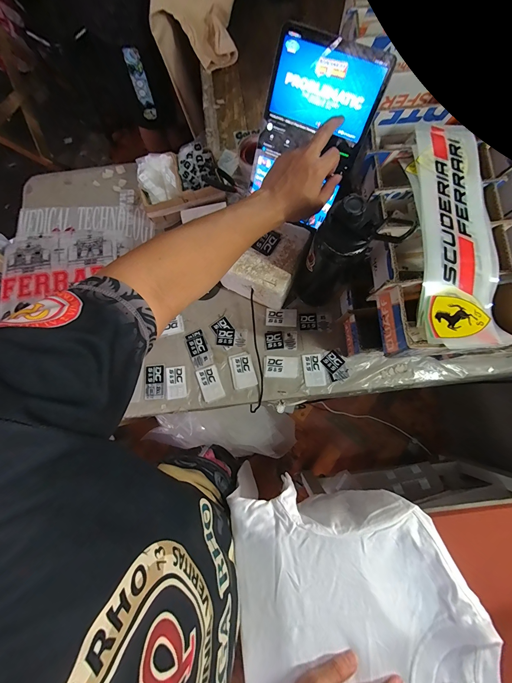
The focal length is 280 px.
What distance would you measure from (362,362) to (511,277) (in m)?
0.273

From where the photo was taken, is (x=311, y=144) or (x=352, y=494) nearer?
(x=311, y=144)

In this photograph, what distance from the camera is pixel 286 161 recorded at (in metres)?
0.399

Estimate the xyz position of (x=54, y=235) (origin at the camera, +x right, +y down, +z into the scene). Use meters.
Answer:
(-0.468, -0.247, 0.658)

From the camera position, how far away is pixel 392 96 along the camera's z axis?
1.533 feet

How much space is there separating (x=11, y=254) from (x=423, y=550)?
3.167ft

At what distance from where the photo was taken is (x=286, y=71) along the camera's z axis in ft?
1.349

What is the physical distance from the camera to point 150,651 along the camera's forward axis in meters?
0.189

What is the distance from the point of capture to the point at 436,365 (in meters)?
0.574

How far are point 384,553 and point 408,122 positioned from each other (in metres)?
0.635

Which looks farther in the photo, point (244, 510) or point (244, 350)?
point (244, 350)

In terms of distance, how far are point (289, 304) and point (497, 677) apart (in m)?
0.615

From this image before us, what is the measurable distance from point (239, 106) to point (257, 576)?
1006mm

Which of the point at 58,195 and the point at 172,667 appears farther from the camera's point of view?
the point at 58,195

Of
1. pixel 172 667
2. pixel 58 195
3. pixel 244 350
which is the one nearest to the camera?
pixel 172 667

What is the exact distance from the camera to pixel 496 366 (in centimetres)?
56.9

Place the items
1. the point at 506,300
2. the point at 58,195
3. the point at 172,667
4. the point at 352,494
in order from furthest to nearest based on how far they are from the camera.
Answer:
the point at 58,195
the point at 352,494
the point at 506,300
the point at 172,667

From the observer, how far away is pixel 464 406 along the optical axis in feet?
3.528

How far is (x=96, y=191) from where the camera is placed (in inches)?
27.06

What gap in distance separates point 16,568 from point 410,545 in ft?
1.488

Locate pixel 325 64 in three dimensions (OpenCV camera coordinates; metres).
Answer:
(0.096, -0.383, 0.391)

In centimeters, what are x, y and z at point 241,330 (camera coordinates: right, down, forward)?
(-3.0, -2.3, 60.1)

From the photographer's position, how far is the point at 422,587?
0.389 meters
